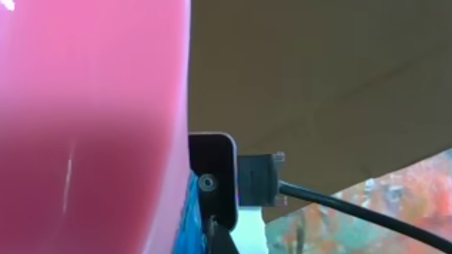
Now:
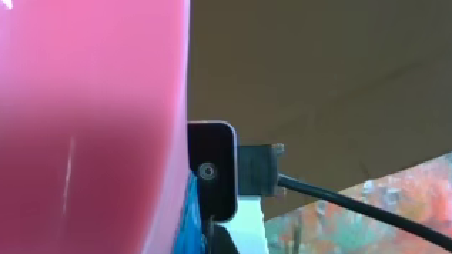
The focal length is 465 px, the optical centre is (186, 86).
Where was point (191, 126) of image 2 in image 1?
[191, 136]
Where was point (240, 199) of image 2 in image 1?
[240, 209]
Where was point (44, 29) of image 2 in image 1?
[41, 46]
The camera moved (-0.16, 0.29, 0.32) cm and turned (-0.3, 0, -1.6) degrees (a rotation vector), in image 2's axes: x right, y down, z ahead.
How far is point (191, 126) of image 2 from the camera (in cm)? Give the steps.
Match in image 1: (191, 136)
Lens distortion: small
Without the rotation = (191, 136) rotated by (0.3, 0, 1.6) degrees = (190, 134)
Disparity in y = 134 - 126 = 8 px, too small to triangulate
Depth ~ 19.8 cm
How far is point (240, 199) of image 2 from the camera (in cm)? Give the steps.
Match in image 1: (240, 209)
Lens distortion: small
Without the rotation = (240, 209) rotated by (0.3, 0, 1.6) degrees = (237, 208)
Disparity in y = 208 - 199 = 9 px, too small to triangulate
Depth ~ 19.6 cm
